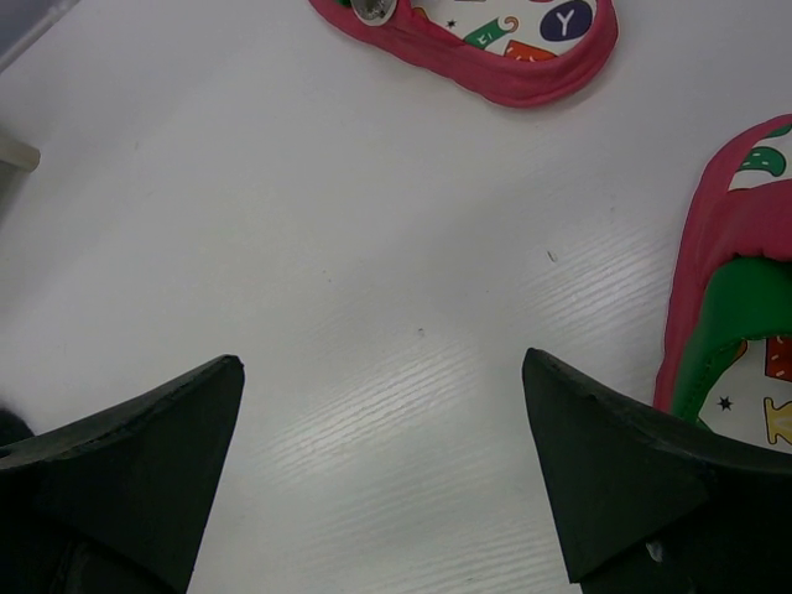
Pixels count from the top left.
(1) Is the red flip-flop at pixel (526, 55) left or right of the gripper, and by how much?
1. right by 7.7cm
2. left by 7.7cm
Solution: 1
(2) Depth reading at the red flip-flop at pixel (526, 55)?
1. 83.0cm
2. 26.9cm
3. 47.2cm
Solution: 2
